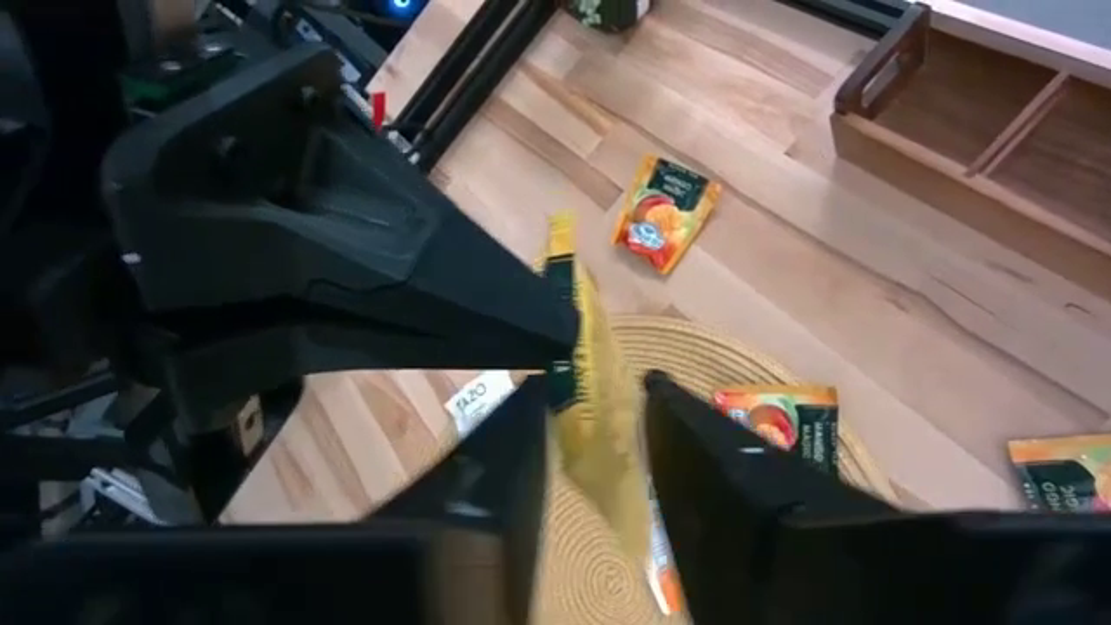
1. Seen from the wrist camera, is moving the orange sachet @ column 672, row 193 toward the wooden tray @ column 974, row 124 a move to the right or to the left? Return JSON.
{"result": "right"}
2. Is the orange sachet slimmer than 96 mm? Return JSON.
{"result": true}
